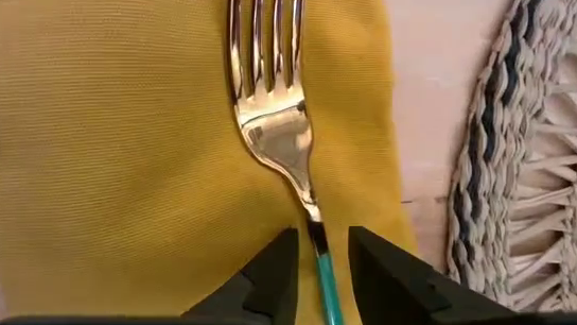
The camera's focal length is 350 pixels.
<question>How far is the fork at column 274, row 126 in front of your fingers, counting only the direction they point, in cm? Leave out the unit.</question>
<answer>0.8</answer>
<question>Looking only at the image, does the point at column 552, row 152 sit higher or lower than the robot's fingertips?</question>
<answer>higher</answer>
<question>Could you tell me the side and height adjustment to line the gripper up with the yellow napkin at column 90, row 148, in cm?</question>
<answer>6.4 to the left; 3.3 up</answer>
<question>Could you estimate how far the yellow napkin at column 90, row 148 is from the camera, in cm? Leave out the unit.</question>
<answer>9.1</answer>
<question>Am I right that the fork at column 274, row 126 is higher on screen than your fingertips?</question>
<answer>yes</answer>
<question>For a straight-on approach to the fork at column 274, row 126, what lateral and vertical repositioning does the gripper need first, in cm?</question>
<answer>1.6 to the left; 3.6 up</answer>
